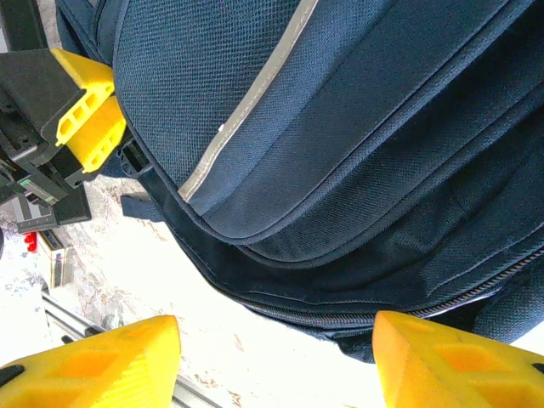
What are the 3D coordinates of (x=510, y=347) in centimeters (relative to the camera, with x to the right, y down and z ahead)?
(5.0, 3.0, 7.0)

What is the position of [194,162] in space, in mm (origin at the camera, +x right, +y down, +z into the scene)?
(-45, -24, 191)

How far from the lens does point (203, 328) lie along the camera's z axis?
1.110 feet

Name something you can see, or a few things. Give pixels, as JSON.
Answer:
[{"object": "student bag", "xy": [340, 127]}]

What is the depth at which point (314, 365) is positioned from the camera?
0.25 metres

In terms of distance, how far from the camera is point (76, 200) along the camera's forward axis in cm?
44.3

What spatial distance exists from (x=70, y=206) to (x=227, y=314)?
27.9cm

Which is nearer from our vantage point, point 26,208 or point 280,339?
point 280,339

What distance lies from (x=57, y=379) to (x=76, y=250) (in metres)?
0.52

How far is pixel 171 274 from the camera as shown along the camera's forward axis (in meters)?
0.36

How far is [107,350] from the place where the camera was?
0.07 meters

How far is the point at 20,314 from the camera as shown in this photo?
2.108ft

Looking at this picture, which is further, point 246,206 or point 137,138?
point 137,138

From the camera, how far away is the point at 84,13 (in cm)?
26.8

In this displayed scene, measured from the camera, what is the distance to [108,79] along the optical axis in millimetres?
221

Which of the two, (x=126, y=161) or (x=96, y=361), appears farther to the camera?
(x=126, y=161)

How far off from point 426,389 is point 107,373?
6.1 cm

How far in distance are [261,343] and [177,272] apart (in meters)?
0.12
